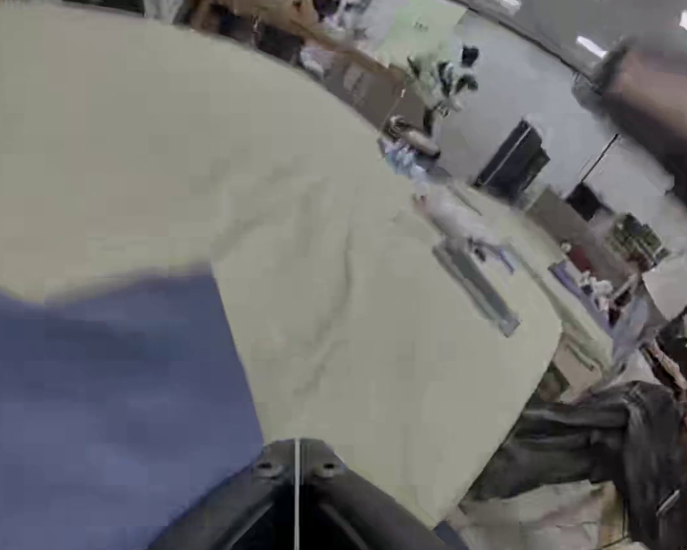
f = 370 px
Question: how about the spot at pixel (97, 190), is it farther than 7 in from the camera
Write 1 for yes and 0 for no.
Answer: 1

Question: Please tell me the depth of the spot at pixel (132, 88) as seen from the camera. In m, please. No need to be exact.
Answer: 0.37 m.

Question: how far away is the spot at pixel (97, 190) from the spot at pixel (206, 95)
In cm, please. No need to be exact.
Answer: 34 cm.

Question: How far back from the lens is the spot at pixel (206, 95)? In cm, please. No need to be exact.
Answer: 48 cm.

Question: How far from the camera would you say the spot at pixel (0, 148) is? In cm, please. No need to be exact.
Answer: 18 cm.

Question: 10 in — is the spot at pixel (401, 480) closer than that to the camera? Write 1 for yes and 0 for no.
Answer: 1

